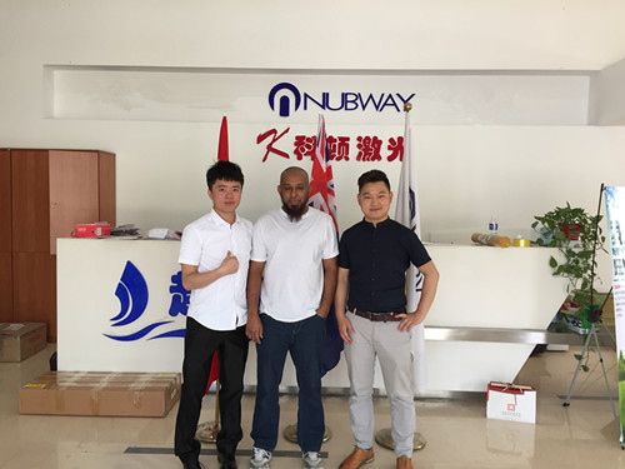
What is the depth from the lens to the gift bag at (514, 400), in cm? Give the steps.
Opposite edges: (486, 402), (536, 402)
Actual size across the view ≈ 36.3 cm
Apparent size = 536 − 486 = 50 px
Focal length ≈ 520 px
Distance from the camera = focal length × actual size ÷ apparent size = 520 × 36.3 ÷ 50 = 377.5 cm
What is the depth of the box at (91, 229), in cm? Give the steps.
Opposite edges: (72, 233), (110, 229)
Actual size across the view ≈ 31.3 cm
Apparent size = √((110 − 72)² + (233 − 229)²) = 38 px
Distance from the camera = focal length × actual size ÷ apparent size = 520 × 31.3 ÷ 38 = 428.3 cm
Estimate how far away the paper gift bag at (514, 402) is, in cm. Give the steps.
Opposite edges: (486, 402), (536, 402)
Actual size across the view ≈ 36.4 cm
Apparent size = 536 − 486 = 50 px
Distance from the camera = focal length × actual size ÷ apparent size = 520 × 36.4 ÷ 50 = 378.6 cm
